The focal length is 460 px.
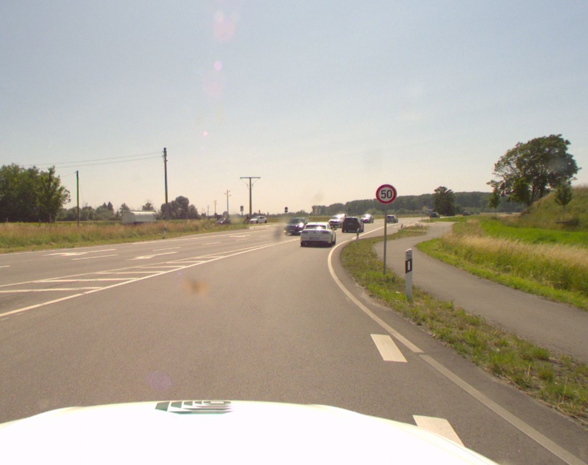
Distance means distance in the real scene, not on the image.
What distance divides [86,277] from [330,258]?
438 inches

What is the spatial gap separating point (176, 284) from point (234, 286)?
4.53 feet

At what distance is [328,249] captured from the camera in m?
26.0

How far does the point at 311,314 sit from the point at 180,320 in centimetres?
231

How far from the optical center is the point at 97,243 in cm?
2615

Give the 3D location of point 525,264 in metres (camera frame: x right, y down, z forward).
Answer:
(7.48, 1.08, 18.04)

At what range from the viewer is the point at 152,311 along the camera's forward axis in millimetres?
7542

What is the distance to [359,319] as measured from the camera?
7.90 m

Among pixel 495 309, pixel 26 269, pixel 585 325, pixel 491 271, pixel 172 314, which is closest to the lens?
pixel 172 314

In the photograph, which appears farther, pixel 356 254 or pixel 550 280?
pixel 356 254

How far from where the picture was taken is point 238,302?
29.0 ft

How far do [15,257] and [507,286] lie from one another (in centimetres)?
1652

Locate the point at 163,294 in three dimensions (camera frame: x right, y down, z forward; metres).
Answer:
(-2.77, 1.29, 9.33)

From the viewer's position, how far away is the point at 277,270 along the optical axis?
1493cm

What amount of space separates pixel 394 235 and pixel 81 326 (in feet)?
137

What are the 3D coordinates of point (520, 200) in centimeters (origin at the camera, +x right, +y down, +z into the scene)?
(3076, -464, 7547)

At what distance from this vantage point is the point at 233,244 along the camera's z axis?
2804cm

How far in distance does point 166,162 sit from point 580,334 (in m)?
52.5

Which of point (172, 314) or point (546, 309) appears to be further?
point (546, 309)

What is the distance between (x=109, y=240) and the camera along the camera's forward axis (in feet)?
96.2

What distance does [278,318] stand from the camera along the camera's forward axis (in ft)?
25.2

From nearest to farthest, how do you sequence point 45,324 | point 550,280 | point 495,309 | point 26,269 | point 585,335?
1. point 45,324
2. point 585,335
3. point 495,309
4. point 26,269
5. point 550,280

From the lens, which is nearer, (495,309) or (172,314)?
(172,314)
